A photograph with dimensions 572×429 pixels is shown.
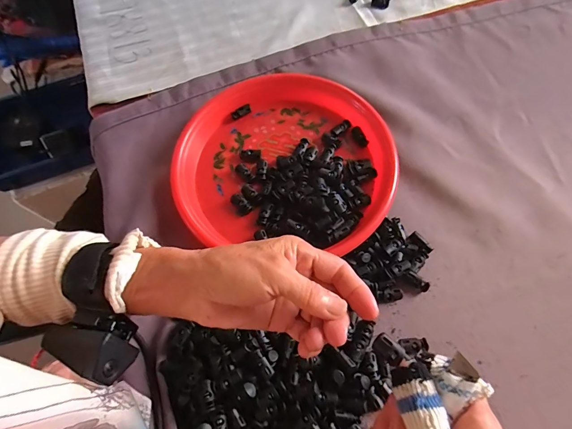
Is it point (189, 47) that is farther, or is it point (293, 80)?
point (189, 47)

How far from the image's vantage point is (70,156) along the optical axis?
76.2cm

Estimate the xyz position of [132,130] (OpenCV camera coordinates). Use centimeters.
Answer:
(-20.4, -11.1, 45.0)

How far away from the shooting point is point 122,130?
17.84 inches

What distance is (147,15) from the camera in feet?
1.82

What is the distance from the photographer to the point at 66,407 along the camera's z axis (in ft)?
0.69

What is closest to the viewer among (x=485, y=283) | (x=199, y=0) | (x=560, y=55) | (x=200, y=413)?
(x=200, y=413)

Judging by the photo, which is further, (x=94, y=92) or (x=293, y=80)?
(x=94, y=92)

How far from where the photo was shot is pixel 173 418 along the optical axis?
306 mm

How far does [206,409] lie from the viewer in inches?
11.53

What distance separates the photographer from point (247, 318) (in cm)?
24.7

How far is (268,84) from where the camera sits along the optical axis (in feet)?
1.46

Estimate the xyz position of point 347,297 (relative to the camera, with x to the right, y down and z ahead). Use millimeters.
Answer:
(43, 57, 235)

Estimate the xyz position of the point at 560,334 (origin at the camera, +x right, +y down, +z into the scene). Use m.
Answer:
(0.267, 0.117, 0.330)

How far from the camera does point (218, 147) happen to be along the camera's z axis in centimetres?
43.7

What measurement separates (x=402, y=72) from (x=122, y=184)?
40.3cm

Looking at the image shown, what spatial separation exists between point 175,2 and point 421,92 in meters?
0.42

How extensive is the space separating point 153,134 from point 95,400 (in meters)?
0.33

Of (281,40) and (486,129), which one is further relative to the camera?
(281,40)

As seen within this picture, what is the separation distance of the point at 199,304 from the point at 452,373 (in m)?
0.16

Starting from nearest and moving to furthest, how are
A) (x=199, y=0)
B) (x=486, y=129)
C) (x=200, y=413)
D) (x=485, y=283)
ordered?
(x=200, y=413)
(x=485, y=283)
(x=486, y=129)
(x=199, y=0)

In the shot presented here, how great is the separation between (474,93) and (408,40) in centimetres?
12.3

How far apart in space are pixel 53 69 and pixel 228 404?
3.101ft
